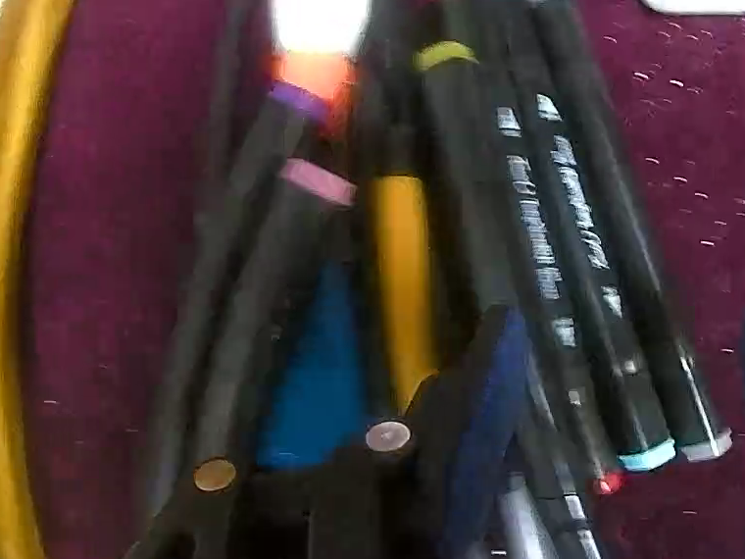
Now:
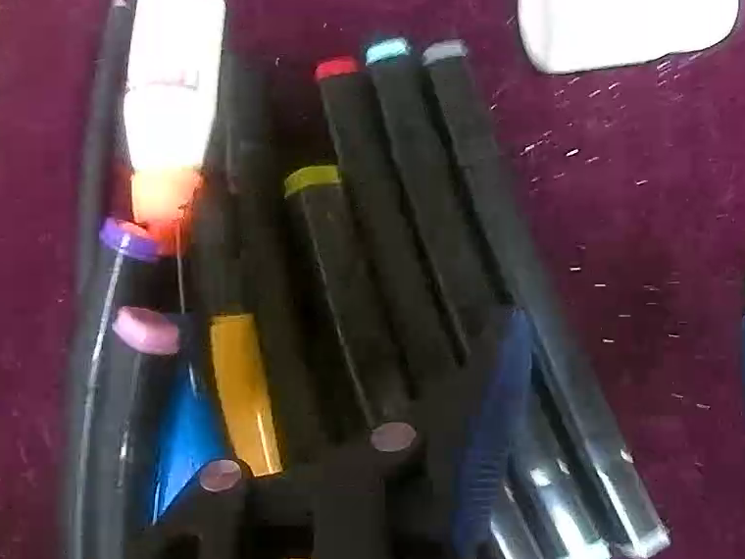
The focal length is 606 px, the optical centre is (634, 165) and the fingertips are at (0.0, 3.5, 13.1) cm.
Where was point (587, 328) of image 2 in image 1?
[685, 232]
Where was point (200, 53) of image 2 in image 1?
out of view
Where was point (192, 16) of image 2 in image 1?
out of view
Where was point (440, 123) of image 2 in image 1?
[547, 51]
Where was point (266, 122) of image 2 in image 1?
[409, 29]
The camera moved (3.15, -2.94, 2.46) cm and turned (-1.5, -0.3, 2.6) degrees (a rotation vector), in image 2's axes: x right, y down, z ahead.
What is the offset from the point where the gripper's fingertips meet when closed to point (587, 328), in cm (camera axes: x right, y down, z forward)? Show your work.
Match in image 1: (685, 232)
Lens distortion: small
Corrected for the turn = (685, 232) rotated by (1.5, 0.3, -2.6) degrees = (691, 214)
Shift in y = 214 - 328 = -114 px
Pixels from centre = 214 - 165 = 49 px
Depth = (focal length * move down - pixels from centre * move ahead) / shift = (606 * (-2.94) - 49 * 2.46) / (-114) = (-1781.64 - 120.54) / (-114) = -1902.18 / (-114) = 16.7 cm
Right of the camera = (x - centre x) * depth / focal length = (587 - 634) * 16.7 / 606 = -1.3 cm
Down from the camera = (y - centre y) * depth / focal length = (328 - 165) * 16.7 / 606 = 4.5 cm
Offset = (right, down, depth) - fingertips = (-1.3, 4.5, 16.7) - (0.0, 3.5, 13.1) = (-1.3, 1.0, 3.6) cm
If I closed now, would that point be between the fingertips? no
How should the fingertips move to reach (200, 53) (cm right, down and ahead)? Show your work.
Match in image 1: out of view, so can't triangulate
Depth ~ 12.2 cm
Right of the camera ~ -10.9 cm
Down from the camera ~ -2.8 cm
Offset = (right, down, depth) - fingertips = (-10.9, -2.8, 12.2) - (0.0, 3.5, 13.1) = (-10.9, -6.3, -0.9) cm
If I closed now, would that point be between the fingertips? no
